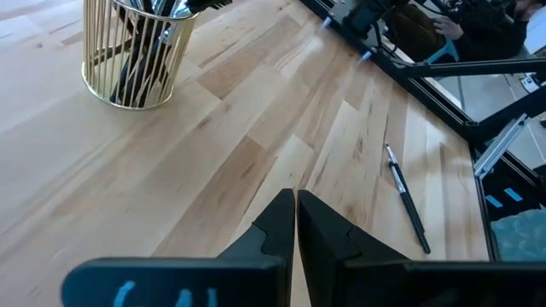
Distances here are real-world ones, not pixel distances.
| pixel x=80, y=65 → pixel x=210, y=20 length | 188 mm |
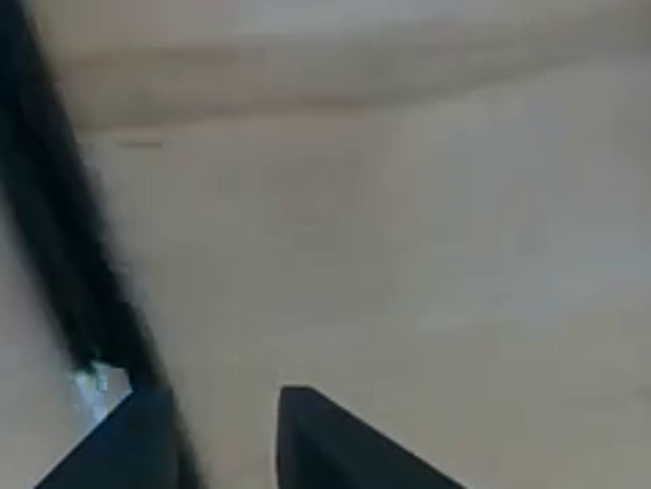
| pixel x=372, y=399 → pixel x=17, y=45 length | 72 mm |
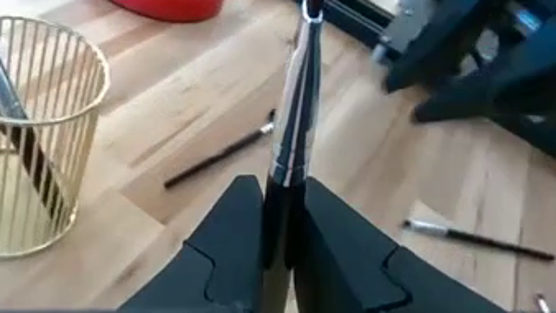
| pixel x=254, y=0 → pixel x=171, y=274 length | 558 mm |
